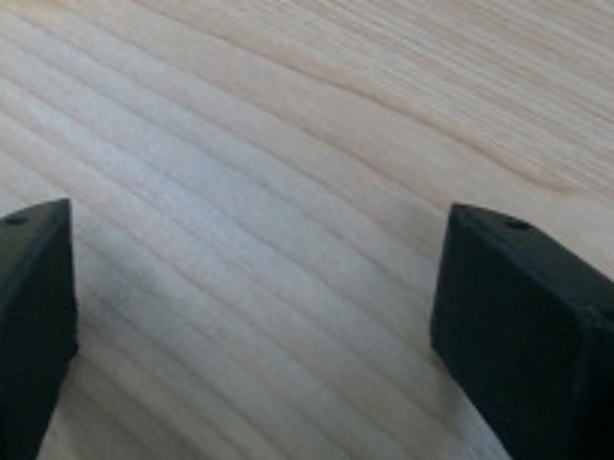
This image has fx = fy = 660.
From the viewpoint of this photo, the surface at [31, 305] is 7.0 centimetres away.
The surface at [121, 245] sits 11.1 centimetres from the camera.
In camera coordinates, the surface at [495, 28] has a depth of 14.6 centimetres.
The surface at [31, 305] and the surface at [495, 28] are 11.5 centimetres apart.
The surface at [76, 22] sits 13.1 centimetres from the camera.
